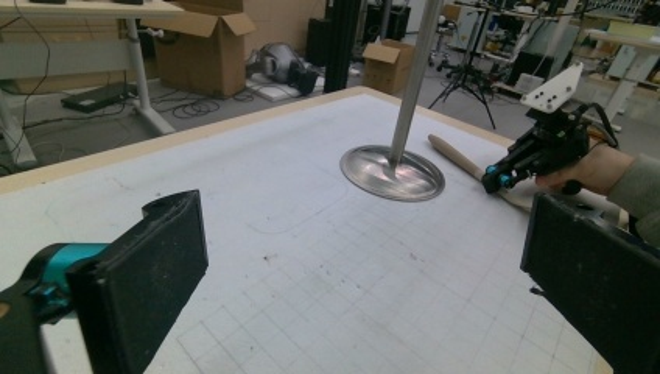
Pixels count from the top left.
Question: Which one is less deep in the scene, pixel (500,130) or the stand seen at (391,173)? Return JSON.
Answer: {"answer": "stand seen at (391,173)"}

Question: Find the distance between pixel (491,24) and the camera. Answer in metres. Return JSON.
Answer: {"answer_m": 3.48}

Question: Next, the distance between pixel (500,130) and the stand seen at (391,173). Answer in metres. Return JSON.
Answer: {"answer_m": 2.48}

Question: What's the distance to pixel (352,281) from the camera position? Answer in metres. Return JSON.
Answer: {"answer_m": 0.31}

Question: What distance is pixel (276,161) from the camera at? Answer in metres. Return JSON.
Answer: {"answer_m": 0.47}

